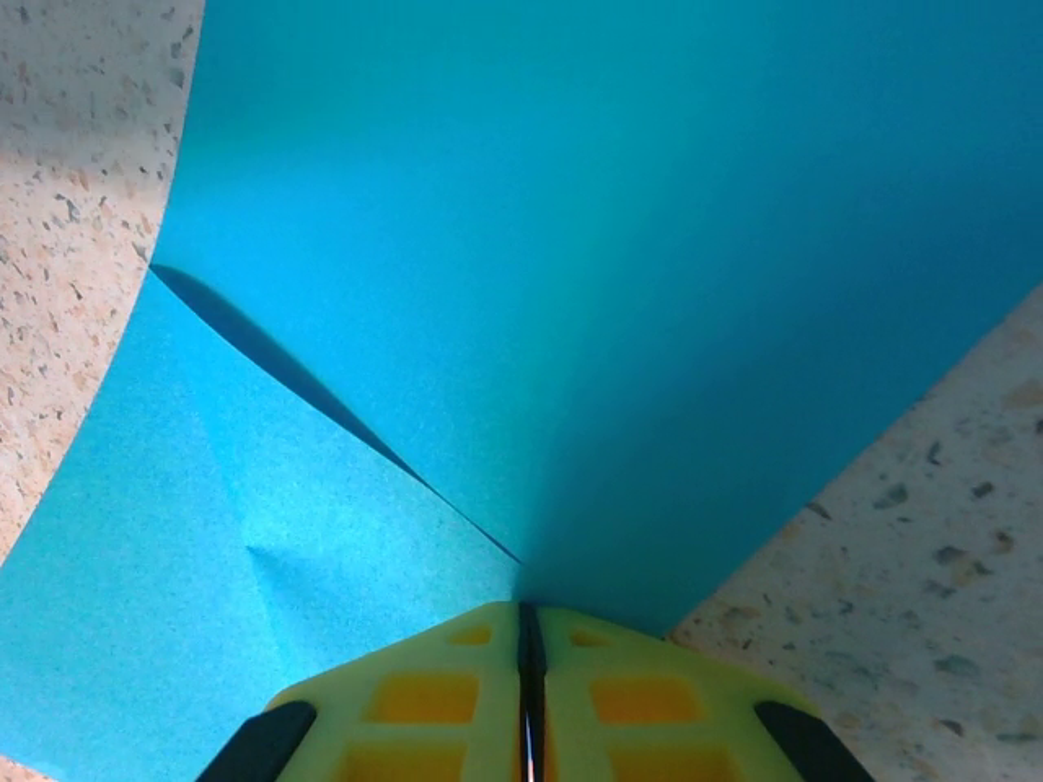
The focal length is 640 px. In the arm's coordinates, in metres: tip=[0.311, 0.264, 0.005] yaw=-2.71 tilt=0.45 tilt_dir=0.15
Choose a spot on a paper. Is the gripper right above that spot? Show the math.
Paper: pixel (616, 264)
Going straight down, the gripper lands at: (533, 634)
Error right in the picture ≈ 0.011 m
Error up in the picture ≈ 0.054 m
Picture right, in the arm's axes = (cos(yaw), sin(yaw)) = (cos(-2.71), sin(-2.71)) = (-0.908, -0.418)
Picture up, in the arm's axes = (-sin(yaw), cos(yaw)) = (0.418, -0.908)
Move = error right × picture right + error up × picture up = 0.011 × (-0.908, -0.418) + 0.054 × (0.418, -0.908) = (0.013, -0.054) m
Goal = tip + move = (0.311, 0.264) + (0.013, -0.054) = (0.324, 0.210) m
Length of the move = √(0.013² + (-0.054)²) = 0.056 m
Lined up (within 0.02 m)? 0.056 ≥ 0.02, so no
